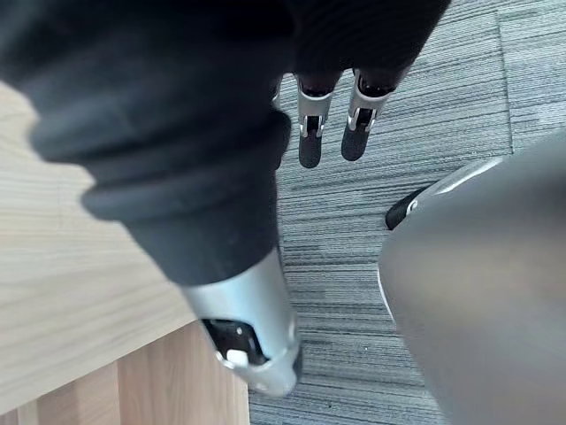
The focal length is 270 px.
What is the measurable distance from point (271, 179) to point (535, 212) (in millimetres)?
115

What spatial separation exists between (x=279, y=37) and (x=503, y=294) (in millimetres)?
130

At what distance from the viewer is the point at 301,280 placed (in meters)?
0.636

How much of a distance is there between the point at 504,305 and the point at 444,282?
0.079 ft

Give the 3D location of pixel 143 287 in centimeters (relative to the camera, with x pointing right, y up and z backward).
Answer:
(-18.1, -9.0, -37.3)

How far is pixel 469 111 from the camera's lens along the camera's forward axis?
1.708ft

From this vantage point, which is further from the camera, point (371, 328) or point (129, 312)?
point (371, 328)

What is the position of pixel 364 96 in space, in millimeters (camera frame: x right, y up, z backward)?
(40, 57, -121)

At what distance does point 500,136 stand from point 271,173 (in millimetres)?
629

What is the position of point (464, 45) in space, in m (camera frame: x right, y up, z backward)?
(0.373, 0.346, -0.522)

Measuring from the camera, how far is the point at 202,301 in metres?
0.063

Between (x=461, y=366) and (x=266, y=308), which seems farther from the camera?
(x=461, y=366)

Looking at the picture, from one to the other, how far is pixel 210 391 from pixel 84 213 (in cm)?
53.5

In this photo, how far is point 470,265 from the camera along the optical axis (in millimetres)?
122

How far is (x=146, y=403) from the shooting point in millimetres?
700

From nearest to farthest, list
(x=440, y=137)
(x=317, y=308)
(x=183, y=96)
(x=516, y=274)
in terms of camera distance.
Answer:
(x=183, y=96) < (x=516, y=274) < (x=440, y=137) < (x=317, y=308)

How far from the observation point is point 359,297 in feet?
1.935

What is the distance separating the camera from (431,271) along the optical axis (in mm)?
137

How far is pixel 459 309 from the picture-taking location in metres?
0.125

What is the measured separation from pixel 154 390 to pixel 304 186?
0.645 metres

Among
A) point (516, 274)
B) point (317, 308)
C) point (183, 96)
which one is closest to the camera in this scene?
point (183, 96)

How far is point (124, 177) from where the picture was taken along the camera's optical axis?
0.052 meters

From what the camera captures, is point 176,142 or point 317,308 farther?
point 317,308
